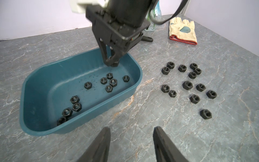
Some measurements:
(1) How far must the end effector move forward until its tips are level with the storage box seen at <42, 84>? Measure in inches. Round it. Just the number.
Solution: 5
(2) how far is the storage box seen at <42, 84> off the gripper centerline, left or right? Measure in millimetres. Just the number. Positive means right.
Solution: -222
